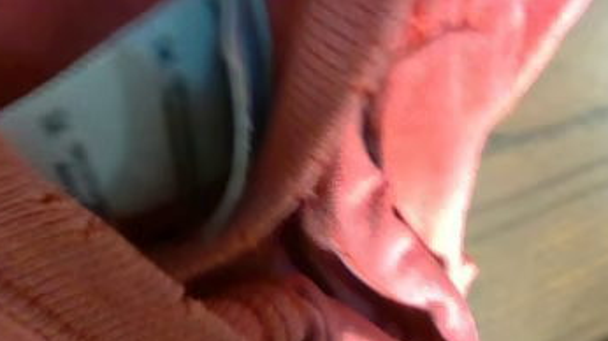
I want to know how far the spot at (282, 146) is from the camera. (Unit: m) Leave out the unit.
0.125
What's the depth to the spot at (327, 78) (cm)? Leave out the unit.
11.8
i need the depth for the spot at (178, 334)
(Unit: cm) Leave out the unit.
11.0
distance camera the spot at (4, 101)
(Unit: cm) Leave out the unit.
11.3
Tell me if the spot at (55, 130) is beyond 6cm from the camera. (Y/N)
Y
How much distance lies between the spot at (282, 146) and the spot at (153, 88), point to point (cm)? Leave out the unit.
2.9
